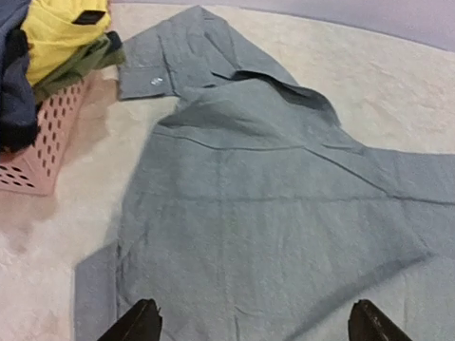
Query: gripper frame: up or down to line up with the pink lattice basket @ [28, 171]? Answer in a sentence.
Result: Move down.
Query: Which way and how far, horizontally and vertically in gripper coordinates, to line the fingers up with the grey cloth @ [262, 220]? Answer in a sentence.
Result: Shift 0.008 m to the right and 0.097 m down.
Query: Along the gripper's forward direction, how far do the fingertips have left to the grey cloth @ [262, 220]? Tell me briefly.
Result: About 0.182 m, forward only.
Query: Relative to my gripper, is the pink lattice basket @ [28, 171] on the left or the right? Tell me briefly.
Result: Left, no doubt.
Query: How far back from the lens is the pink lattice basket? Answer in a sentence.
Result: The depth is 0.221 m.
